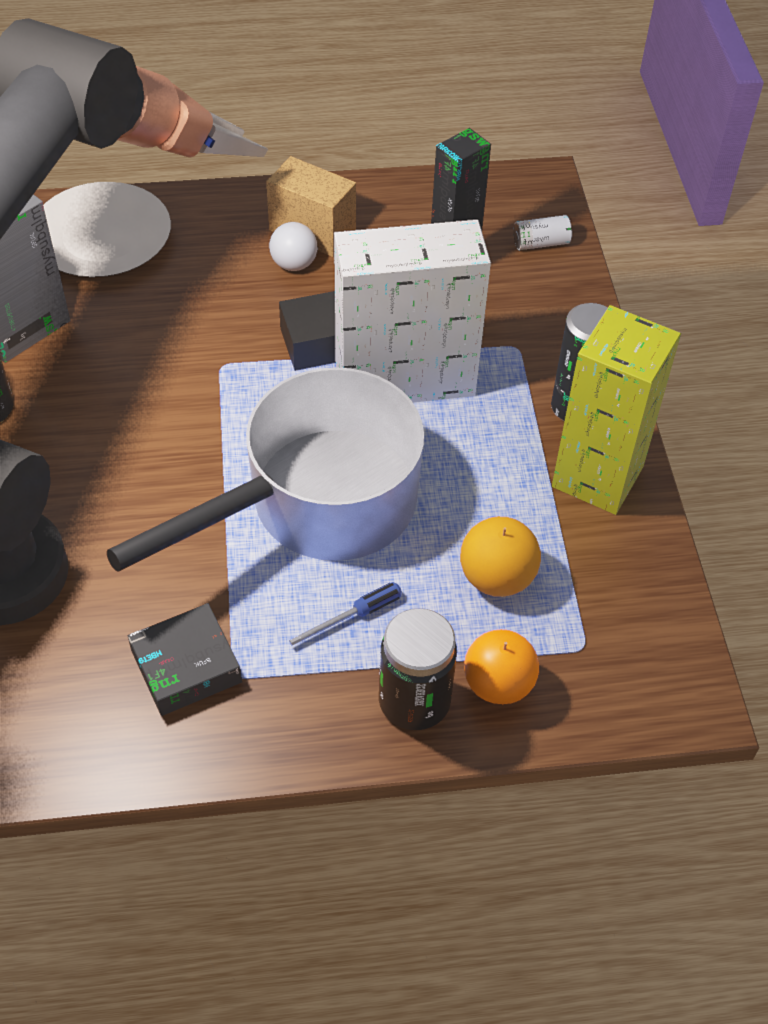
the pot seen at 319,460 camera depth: 1.38 metres
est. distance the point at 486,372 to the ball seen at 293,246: 0.26 metres
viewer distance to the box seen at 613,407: 1.24 metres
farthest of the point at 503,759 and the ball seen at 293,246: The ball seen at 293,246
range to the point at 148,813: 1.16 metres
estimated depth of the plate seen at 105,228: 1.59 metres
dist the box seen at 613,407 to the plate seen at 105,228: 0.68 metres
